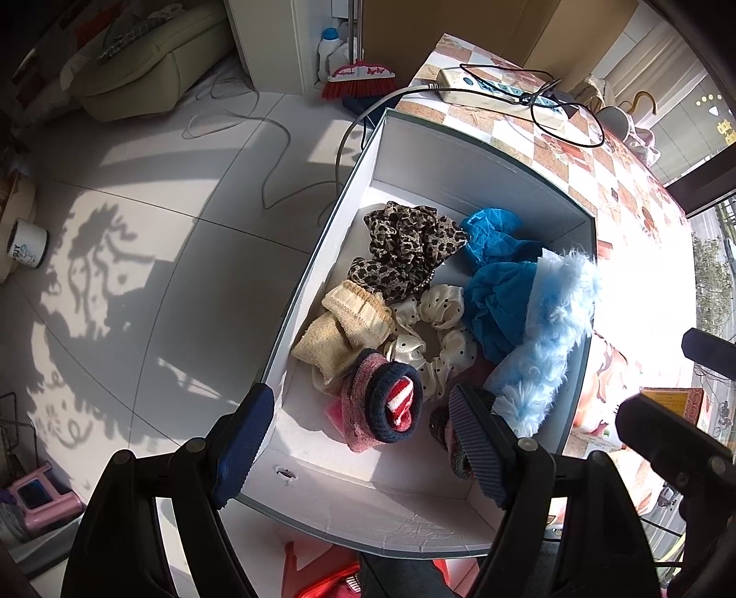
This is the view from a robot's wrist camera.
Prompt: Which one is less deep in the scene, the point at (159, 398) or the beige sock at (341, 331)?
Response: It looks like the beige sock at (341, 331) is nearer.

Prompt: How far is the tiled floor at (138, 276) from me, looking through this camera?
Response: Close to 791 mm.

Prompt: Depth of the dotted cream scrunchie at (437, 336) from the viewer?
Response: Its depth is about 230 mm.

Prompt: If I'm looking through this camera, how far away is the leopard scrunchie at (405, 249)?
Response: Estimated at 214 mm.

